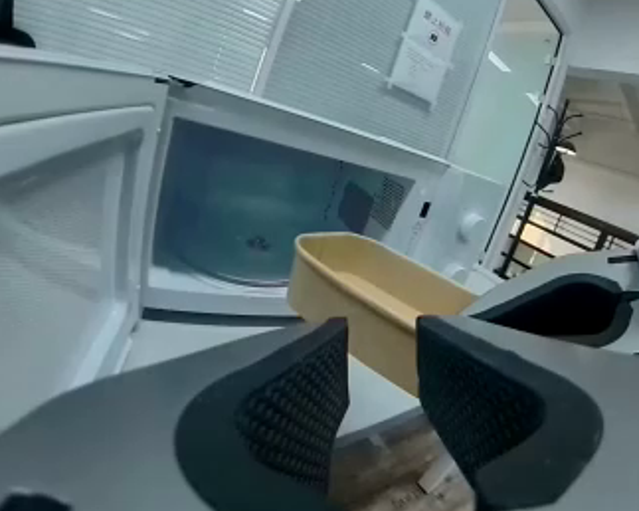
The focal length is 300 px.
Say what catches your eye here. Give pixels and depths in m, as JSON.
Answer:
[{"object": "container", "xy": [359, 294], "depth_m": 0.179}]

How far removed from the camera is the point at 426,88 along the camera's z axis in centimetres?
121.4

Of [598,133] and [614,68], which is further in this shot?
[598,133]

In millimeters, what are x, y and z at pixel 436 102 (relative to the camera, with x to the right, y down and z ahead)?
(578, -760, 1280)

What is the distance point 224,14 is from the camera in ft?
2.558

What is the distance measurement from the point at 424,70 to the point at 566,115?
4.526 ft

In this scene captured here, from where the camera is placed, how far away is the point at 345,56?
1003 millimetres

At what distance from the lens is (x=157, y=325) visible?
330 mm

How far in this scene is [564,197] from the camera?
367.5 cm

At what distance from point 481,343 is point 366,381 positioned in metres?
0.308

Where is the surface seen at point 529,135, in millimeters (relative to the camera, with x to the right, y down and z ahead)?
(1592, -853, 1786)

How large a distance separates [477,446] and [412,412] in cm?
29.2

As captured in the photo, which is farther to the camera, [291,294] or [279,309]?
[279,309]

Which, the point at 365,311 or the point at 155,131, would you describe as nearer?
the point at 365,311

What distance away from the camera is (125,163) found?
202 millimetres

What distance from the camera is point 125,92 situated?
147mm

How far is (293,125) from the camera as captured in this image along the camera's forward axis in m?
0.272

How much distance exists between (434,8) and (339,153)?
1321mm
